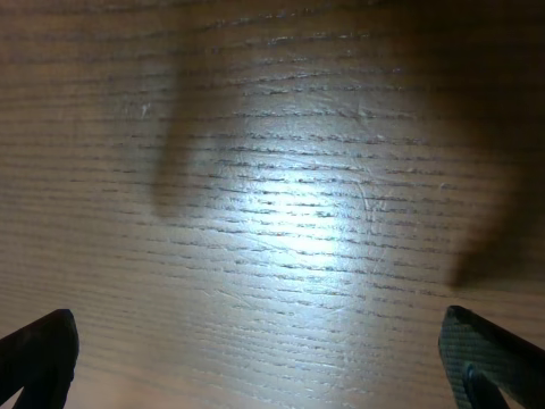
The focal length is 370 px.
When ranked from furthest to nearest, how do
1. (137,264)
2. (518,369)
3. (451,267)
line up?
(137,264), (451,267), (518,369)

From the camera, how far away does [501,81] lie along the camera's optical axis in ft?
0.25

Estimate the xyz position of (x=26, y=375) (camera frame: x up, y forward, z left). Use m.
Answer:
(-0.035, 0.073, 0.051)

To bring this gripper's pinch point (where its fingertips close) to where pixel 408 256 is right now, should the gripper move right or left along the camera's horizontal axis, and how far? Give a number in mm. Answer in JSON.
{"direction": "right", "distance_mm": 42}

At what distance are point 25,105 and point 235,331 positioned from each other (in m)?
0.10

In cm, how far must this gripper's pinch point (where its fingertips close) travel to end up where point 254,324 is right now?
3.8

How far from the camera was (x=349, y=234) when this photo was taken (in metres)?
0.10

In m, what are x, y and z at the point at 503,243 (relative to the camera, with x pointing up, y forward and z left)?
(-0.010, 0.095, -0.058)

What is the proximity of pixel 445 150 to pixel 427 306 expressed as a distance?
0.05 metres

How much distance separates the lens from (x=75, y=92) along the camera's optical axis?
0.10 meters

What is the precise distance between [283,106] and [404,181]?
3.5 cm

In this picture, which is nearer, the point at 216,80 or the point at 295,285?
the point at 216,80

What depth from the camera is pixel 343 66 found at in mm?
80

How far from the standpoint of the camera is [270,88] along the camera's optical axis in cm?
8.6

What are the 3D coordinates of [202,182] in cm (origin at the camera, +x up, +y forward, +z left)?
(0.6, 10.4, 2.0)

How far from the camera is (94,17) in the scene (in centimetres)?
8.5

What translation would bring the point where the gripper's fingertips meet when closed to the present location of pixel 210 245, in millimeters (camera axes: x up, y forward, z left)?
(21, 21, 15)

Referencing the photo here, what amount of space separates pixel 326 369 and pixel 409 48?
111 mm

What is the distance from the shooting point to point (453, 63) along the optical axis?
7.6cm

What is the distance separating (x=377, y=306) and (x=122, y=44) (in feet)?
0.33

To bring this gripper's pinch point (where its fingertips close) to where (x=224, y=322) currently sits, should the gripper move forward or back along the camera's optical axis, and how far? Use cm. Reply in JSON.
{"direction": "forward", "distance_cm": 4.0}

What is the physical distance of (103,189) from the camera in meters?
0.11

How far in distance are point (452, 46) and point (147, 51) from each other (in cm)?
6.7

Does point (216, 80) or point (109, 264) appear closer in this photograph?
point (216, 80)

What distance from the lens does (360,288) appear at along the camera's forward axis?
4.42 inches

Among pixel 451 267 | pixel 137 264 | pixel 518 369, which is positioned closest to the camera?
pixel 518 369

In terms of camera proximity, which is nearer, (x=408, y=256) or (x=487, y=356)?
(x=487, y=356)
